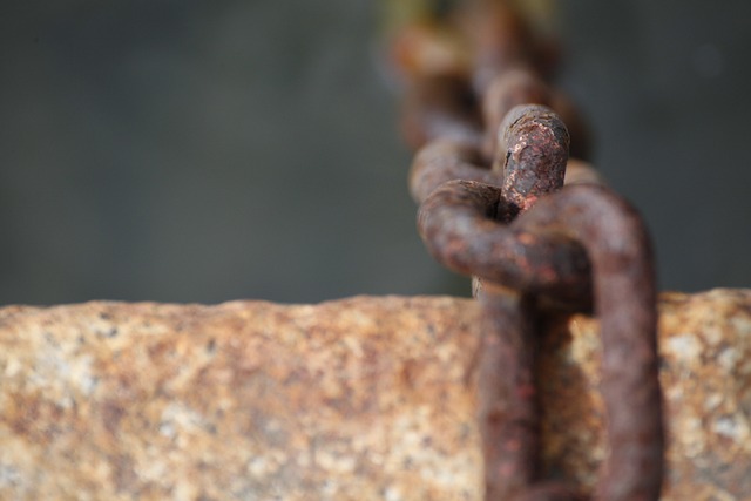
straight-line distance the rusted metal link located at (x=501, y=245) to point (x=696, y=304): 5.0 cm
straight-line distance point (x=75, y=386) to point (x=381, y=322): 7.0 cm
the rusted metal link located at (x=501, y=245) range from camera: 23.8 cm
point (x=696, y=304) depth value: 26.1 cm
